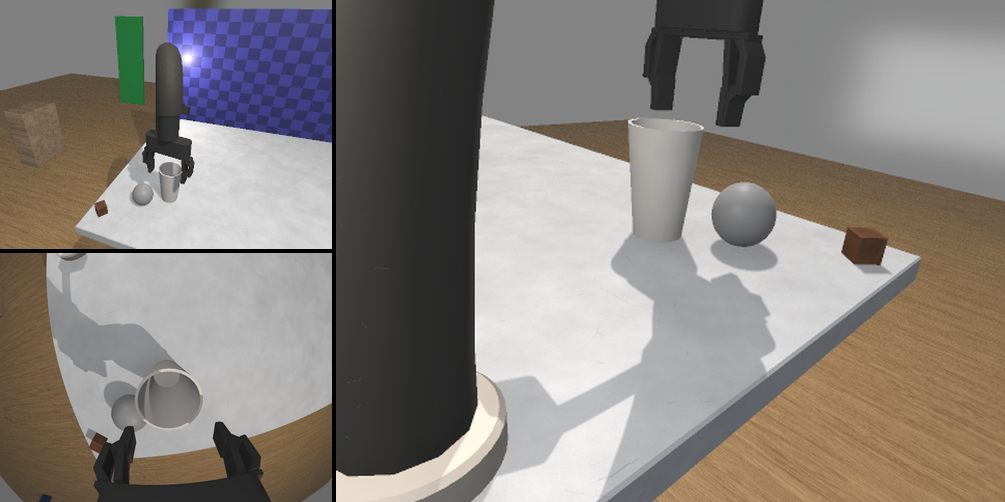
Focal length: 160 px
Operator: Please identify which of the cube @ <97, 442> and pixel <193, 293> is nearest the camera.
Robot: pixel <193, 293>
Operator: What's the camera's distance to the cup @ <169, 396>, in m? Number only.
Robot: 0.242
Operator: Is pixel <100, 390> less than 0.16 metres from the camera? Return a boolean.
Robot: false
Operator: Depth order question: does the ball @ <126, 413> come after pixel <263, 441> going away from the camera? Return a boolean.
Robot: false
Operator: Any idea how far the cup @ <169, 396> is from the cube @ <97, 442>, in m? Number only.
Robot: 0.181
